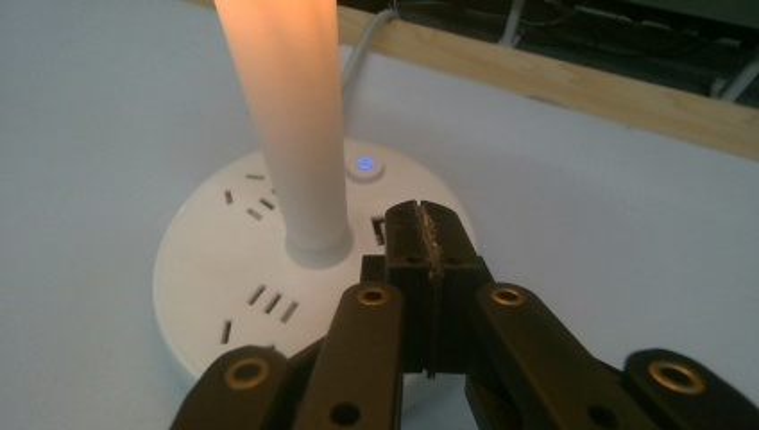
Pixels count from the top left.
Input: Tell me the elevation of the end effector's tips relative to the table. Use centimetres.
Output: 5.5 cm.
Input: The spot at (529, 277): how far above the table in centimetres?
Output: 0.0 cm.
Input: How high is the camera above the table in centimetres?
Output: 14.7 cm.
